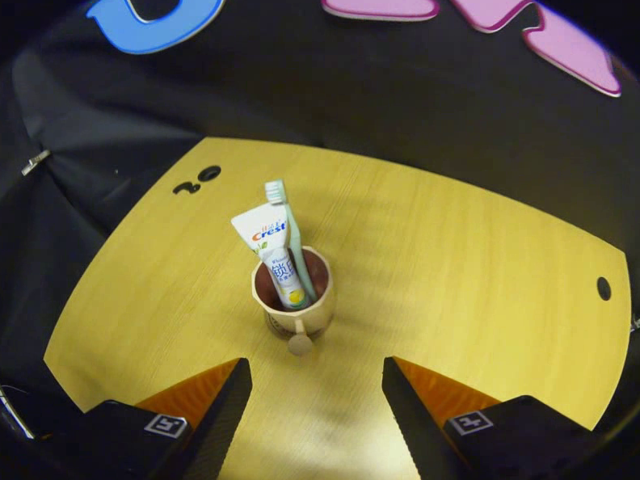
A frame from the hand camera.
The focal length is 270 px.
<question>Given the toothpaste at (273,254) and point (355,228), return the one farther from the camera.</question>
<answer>point (355,228)</answer>
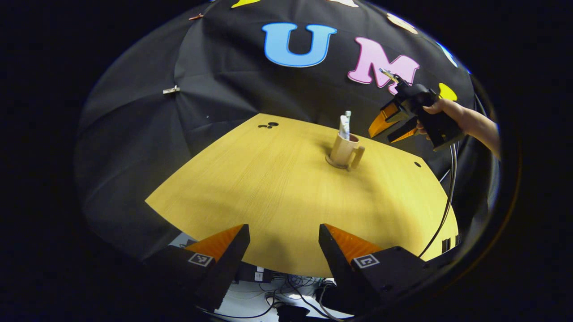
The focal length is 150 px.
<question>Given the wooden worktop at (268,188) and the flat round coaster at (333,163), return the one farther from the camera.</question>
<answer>flat round coaster</answer>
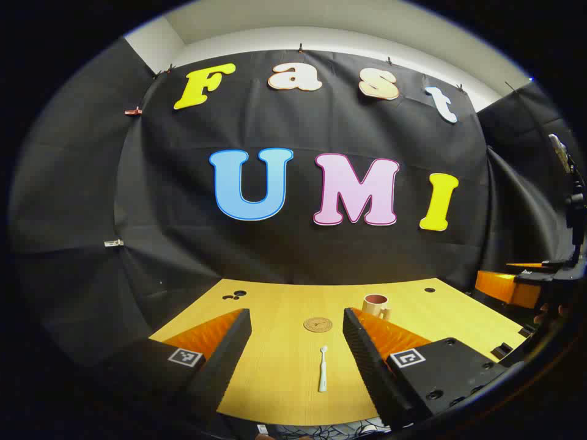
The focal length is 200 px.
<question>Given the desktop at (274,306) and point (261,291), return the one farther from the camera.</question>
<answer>point (261,291)</answer>
